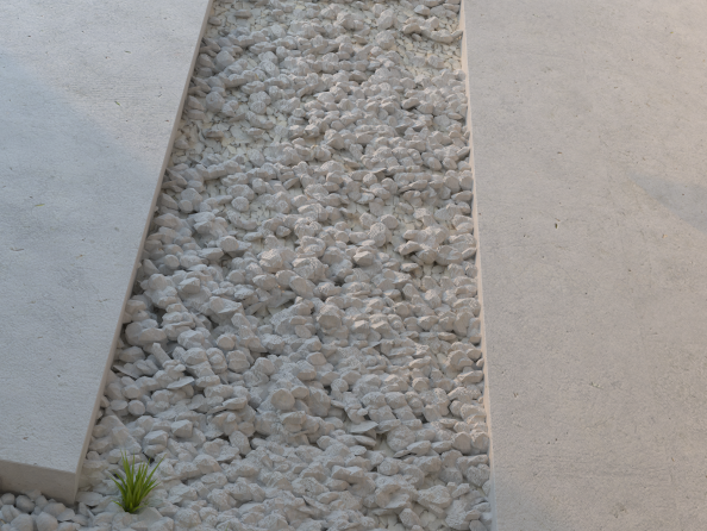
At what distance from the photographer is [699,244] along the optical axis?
9.69 feet

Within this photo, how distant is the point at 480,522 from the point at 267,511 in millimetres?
443

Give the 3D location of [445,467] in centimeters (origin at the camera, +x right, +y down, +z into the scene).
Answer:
(19, 43, 223)

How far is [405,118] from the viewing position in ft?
10.2

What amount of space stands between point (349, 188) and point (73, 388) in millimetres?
1056

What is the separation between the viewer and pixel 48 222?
7.73ft

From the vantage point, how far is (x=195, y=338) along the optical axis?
226 cm

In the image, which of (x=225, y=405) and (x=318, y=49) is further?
(x=318, y=49)

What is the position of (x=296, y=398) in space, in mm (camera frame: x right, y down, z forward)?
(-122, 285, 2245)

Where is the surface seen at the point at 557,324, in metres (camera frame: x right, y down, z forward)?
(0.49, 0.14, 2.59)

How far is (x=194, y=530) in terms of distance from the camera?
1.96m

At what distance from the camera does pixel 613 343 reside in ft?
8.47

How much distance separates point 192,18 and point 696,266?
1.59m

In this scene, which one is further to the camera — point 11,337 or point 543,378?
point 543,378

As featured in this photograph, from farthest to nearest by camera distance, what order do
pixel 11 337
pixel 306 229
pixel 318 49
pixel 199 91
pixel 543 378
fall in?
pixel 318 49, pixel 199 91, pixel 306 229, pixel 543 378, pixel 11 337

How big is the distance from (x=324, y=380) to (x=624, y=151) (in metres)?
1.38

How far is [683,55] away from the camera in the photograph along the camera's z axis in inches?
147

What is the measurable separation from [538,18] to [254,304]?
1787mm

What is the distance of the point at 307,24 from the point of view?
3.36 m

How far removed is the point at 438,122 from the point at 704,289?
2.97 feet

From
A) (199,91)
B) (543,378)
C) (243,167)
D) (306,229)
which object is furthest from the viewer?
(199,91)

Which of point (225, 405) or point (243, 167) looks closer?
point (225, 405)

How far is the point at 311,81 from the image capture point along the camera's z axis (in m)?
3.15
